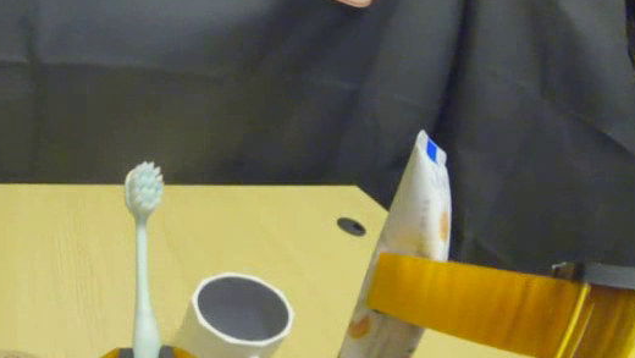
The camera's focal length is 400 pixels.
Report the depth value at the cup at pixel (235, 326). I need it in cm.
31.3
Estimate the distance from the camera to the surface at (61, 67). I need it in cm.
55.4
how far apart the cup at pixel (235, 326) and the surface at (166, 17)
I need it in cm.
61.6
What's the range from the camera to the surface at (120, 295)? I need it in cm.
37.5
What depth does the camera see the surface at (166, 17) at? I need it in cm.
63.4
